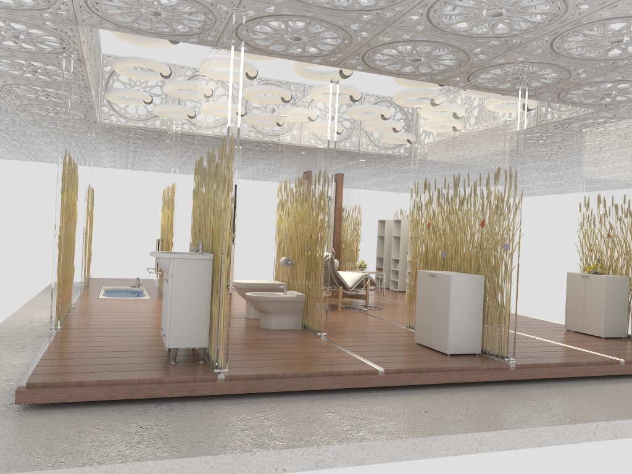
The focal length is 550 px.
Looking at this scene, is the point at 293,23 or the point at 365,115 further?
the point at 365,115

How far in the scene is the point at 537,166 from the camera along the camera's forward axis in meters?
11.9

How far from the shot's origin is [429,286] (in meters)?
5.24

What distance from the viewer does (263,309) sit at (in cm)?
583

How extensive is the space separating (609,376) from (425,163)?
9.17ft

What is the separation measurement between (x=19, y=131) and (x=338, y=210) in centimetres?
650

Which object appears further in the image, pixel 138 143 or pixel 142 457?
pixel 138 143

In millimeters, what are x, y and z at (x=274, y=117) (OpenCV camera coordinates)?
(-720, -2065, 9462)

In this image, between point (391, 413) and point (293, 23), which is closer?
point (391, 413)

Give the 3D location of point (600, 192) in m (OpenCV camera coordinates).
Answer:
(3.59, -0.56, 6.90)

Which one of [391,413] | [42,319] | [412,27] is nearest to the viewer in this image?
[391,413]

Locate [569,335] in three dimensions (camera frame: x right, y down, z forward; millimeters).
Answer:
(2996, 1161, 6456)

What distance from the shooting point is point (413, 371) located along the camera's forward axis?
4361 mm

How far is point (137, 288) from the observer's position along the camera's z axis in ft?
30.6

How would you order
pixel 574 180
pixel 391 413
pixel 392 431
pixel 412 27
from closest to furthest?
pixel 392 431 → pixel 391 413 → pixel 412 27 → pixel 574 180

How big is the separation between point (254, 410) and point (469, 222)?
9.30ft

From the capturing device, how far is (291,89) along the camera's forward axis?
1063 centimetres

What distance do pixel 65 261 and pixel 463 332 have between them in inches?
152

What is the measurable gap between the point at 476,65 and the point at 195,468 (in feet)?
14.8

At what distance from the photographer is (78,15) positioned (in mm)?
4656

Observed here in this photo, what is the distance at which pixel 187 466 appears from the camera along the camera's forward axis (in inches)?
111

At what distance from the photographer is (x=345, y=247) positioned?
11348mm

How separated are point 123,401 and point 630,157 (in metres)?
6.14
